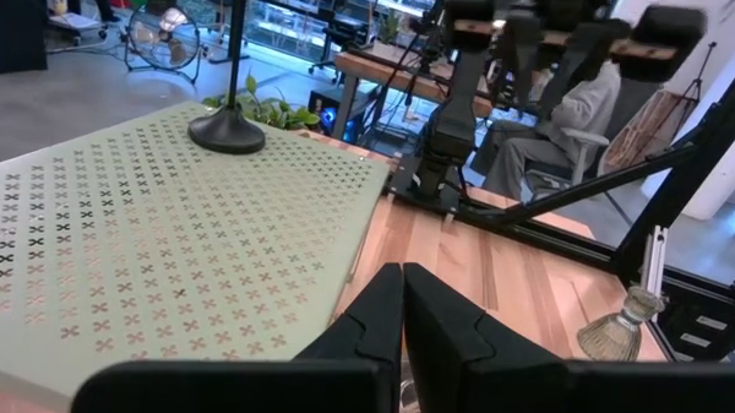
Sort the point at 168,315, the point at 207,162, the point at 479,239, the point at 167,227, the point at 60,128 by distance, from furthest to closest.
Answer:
the point at 60,128 > the point at 479,239 > the point at 207,162 > the point at 167,227 > the point at 168,315

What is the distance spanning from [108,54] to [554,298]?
4580mm

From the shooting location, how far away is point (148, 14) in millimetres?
3585

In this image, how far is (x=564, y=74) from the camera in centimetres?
32.3

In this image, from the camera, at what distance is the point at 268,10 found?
4.363m

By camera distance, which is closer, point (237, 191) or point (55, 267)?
point (55, 267)

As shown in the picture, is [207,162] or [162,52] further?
[162,52]

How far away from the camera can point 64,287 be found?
0.182 meters

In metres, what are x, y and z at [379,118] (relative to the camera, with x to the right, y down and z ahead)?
(0.085, -0.637, 2.886)

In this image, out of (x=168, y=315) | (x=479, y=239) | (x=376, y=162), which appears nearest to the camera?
(x=168, y=315)

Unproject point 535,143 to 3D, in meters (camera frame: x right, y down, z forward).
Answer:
(0.971, -0.359, 2.284)

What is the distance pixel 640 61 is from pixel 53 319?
410 mm

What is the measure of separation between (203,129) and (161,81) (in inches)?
151.81

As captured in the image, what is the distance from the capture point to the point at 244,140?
362 mm

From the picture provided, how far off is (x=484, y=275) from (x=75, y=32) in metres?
4.506

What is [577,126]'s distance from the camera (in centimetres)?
214.5

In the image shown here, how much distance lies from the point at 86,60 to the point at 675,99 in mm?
5342

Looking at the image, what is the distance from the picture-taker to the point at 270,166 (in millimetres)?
352

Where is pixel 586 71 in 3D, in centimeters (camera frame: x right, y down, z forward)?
(18.0, -11.1, 32.6)

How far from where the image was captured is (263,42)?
14.824 feet

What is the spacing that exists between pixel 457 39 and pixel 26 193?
0.343 metres

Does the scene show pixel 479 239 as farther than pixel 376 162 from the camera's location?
Yes

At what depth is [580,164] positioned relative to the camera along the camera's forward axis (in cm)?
218.6
